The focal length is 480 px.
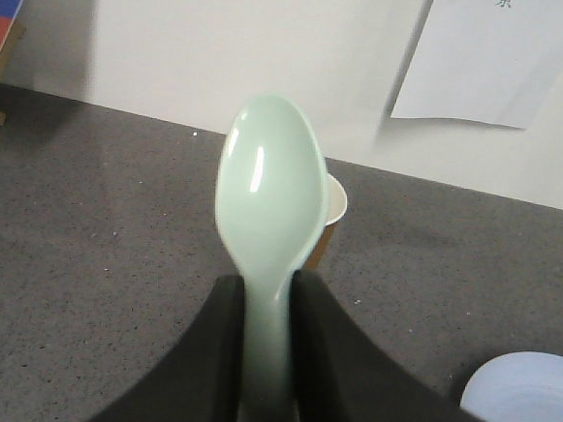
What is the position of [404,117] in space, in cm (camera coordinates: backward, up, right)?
(-64.8, 12.6, 16.6)

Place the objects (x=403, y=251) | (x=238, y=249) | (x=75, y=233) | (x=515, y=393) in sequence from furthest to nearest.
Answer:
1. (x=403, y=251)
2. (x=75, y=233)
3. (x=515, y=393)
4. (x=238, y=249)

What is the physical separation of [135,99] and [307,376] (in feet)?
2.316

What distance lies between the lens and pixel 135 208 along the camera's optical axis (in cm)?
57.1

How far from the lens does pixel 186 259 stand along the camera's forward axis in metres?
0.519

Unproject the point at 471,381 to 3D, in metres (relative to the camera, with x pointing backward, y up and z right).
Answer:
(-0.414, -0.141, 0.156)

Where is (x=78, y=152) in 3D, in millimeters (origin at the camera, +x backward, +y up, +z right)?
(-640, 79, -275)

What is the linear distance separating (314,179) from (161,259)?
408 mm

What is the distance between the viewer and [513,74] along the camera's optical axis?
2.041ft

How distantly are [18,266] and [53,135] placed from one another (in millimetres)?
248

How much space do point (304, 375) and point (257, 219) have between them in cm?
4.4

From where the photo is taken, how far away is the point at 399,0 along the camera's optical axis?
23.52 inches

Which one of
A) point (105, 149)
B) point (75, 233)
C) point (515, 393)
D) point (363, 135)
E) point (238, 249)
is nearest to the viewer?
point (238, 249)

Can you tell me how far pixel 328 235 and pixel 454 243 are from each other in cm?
22.7

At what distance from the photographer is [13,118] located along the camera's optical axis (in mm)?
679

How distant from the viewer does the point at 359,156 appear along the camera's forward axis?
74.2 cm

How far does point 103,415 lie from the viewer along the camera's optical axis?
6.5cm

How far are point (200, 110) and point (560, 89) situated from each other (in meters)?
0.501

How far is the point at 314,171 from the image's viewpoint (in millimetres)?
135

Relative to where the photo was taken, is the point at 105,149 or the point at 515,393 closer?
the point at 515,393

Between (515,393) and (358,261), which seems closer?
(515,393)

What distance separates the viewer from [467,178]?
2.449ft

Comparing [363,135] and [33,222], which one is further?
[363,135]
